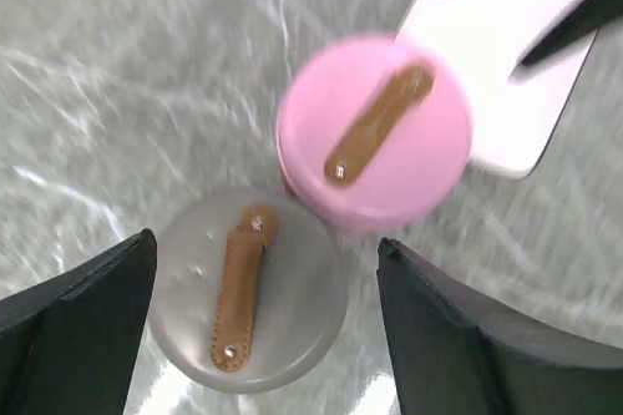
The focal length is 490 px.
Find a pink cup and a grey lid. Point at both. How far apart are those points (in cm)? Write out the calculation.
Pink cup: pixel (418, 163), depth ≈ 26.1 cm
Grey lid: pixel (302, 298), depth ≈ 24.5 cm
Offset across the image ≈ 9.3 cm
Depth offset = 26.1 − 24.5 = 1.6 cm
Straight-line distance = √(offset across the image² + depth offset²) = √(9.3² + 1.6²) = 9.4 cm
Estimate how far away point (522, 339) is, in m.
0.073
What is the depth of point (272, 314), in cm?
24.3
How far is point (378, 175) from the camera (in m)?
0.260
